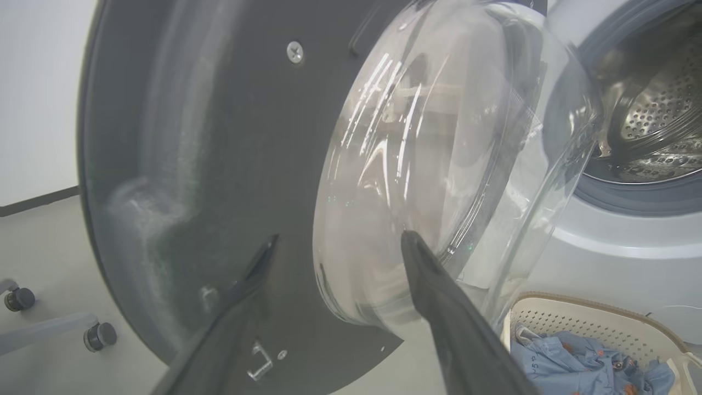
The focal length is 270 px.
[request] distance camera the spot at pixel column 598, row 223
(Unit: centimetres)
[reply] Approximately 42 cm.
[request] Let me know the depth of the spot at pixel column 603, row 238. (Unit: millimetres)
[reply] Around 426 mm.
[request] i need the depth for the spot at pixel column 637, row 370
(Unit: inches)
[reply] About 16 in.
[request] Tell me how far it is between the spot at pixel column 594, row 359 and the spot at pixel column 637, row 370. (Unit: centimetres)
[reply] About 6 cm.
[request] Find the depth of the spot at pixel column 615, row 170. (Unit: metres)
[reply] Around 0.37 m.
